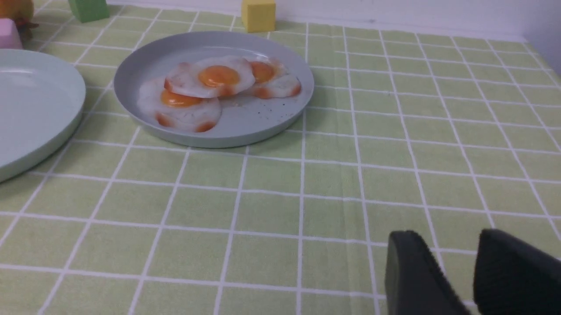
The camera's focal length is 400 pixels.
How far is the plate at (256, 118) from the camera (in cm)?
36.8
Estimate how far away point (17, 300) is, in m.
0.228
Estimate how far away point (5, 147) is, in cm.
31.6
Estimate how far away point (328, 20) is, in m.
0.534
